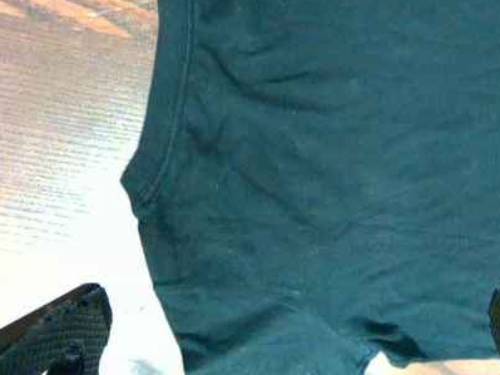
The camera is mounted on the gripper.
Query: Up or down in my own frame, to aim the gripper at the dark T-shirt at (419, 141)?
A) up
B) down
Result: B
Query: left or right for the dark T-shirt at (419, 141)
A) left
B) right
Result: B
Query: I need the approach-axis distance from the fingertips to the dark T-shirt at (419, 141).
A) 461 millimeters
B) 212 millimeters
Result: B
